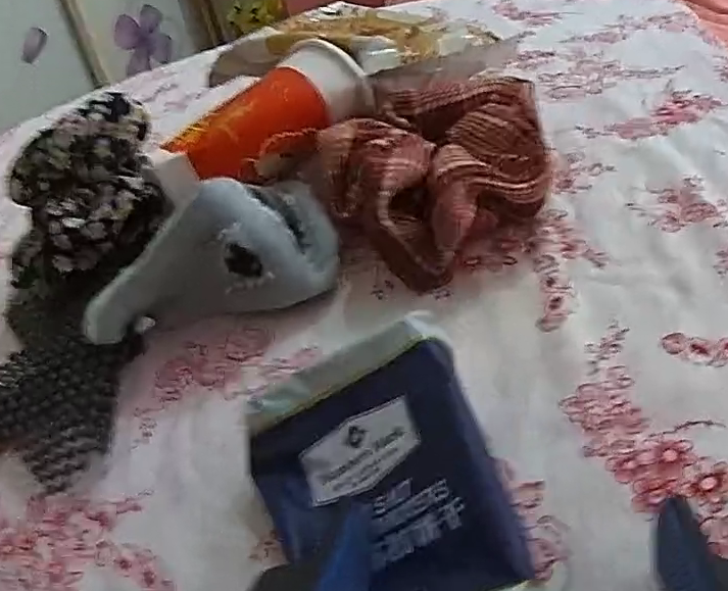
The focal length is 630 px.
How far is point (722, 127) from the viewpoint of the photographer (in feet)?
0.722

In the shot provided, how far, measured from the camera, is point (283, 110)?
0.737ft

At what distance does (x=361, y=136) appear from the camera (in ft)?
0.692

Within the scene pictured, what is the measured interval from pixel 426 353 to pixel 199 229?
85 mm

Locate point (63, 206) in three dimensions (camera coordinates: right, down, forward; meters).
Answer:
(-0.119, -0.036, 0.225)

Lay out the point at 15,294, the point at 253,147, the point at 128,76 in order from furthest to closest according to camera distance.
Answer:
the point at 128,76, the point at 15,294, the point at 253,147

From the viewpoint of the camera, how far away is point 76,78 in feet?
5.272

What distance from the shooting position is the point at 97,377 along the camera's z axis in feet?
0.633

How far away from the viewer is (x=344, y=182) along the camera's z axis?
0.210 meters

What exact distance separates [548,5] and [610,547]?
360 mm

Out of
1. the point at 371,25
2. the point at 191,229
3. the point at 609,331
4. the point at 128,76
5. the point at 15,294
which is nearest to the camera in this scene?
the point at 609,331

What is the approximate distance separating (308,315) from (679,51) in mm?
239

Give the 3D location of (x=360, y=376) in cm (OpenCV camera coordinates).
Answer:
(-0.1, 1.8, 14.0)

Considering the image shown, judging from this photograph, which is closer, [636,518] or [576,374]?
[636,518]

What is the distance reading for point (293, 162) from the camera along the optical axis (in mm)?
233

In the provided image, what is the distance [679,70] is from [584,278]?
0.532 feet

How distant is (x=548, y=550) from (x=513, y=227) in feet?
0.369

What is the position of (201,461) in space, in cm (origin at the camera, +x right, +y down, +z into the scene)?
(-4.6, 4.4, 16.5)

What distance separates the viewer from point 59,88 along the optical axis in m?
1.539

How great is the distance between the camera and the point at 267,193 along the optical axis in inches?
8.86

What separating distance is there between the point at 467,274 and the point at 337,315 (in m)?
0.041

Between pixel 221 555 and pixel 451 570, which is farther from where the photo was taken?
pixel 221 555

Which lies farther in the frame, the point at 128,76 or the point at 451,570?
the point at 128,76
